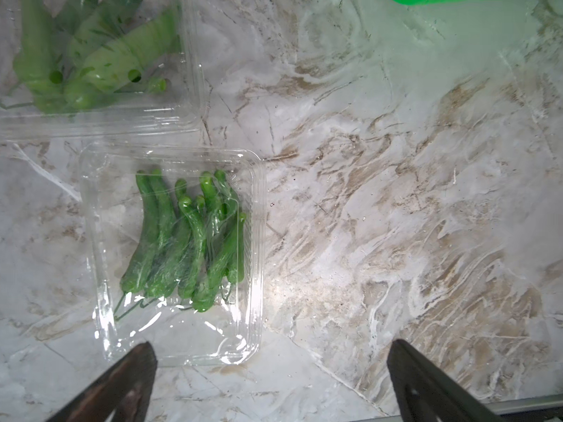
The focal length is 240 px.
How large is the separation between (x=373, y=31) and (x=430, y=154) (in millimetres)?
130

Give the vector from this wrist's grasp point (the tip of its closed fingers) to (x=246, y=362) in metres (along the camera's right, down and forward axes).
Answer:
(-0.039, 0.116, 0.182)

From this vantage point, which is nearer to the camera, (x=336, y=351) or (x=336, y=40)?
(x=336, y=40)

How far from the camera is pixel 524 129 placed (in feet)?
0.896

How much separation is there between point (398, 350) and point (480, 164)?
27.4 cm

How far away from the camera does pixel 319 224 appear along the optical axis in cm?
25.9

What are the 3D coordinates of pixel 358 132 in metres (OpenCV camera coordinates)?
(0.078, -0.074, 0.247)

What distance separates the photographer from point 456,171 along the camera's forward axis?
0.271 metres

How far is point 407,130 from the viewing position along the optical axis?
0.835 feet

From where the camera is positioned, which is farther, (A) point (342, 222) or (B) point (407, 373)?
(A) point (342, 222)

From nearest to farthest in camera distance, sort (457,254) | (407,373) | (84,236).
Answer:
(407,373), (84,236), (457,254)

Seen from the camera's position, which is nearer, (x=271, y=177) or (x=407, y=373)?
(x=407, y=373)

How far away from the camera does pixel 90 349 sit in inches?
9.69

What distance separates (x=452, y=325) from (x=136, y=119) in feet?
1.392

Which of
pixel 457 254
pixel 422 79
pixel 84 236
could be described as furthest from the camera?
pixel 457 254

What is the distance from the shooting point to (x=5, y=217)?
21.2 cm

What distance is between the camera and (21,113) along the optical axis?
19.9 centimetres

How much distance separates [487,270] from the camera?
0.988 ft

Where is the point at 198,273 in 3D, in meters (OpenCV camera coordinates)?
(-0.076, 0.053, 0.211)

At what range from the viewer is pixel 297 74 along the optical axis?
0.750 feet

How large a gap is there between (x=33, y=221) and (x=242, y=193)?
0.199 meters

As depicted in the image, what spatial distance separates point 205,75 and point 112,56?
0.074 metres

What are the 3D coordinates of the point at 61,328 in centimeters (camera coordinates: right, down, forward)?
(-23.3, 11.6, 23.8)

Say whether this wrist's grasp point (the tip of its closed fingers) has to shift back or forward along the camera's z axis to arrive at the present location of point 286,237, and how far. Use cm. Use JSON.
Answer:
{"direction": "forward", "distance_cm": 16.2}

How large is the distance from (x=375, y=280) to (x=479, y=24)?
0.871ft

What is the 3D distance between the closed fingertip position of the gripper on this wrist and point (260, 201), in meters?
0.164

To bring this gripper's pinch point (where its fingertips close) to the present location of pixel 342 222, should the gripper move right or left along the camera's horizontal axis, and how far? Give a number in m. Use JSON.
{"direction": "right", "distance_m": 0.069}
